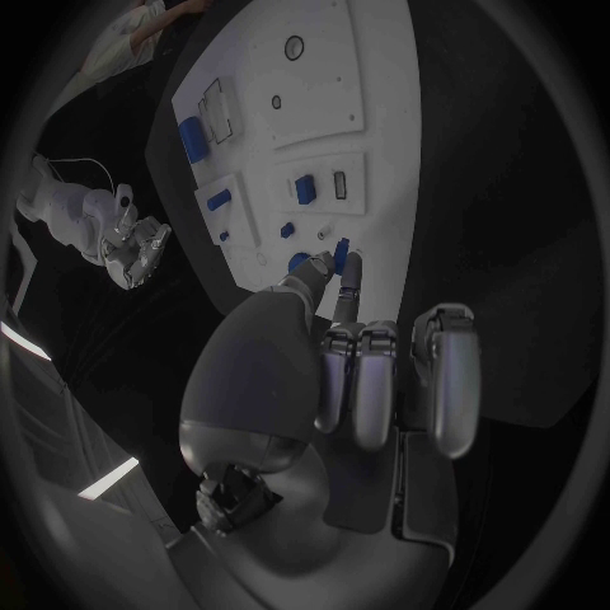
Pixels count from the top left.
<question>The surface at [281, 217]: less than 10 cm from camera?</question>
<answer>no</answer>
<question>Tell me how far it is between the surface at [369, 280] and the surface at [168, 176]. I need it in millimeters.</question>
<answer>It comes to 526 mm.</answer>
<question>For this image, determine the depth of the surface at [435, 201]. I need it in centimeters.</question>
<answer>Somewhere near 12.5 cm.</answer>
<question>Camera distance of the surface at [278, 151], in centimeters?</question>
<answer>About 17.0 cm.</answer>
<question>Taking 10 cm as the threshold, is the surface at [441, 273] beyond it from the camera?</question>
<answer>yes</answer>
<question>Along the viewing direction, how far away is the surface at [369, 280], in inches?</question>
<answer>Around 8.5 in.</answer>
